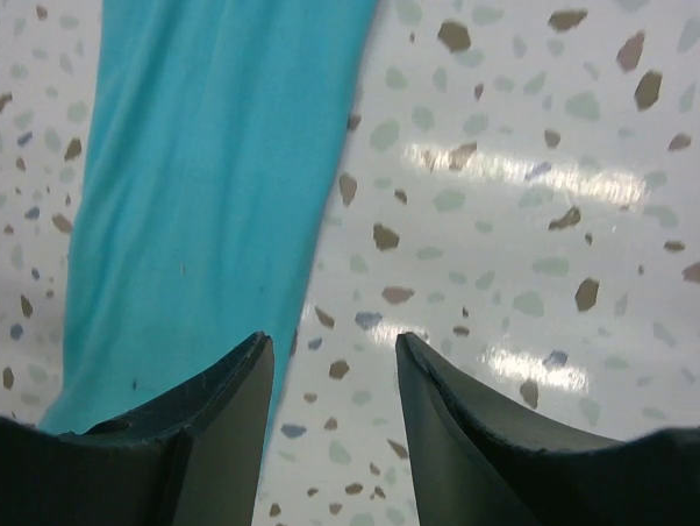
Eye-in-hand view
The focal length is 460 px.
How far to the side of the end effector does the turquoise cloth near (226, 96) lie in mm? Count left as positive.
74
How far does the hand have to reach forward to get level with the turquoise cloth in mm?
215
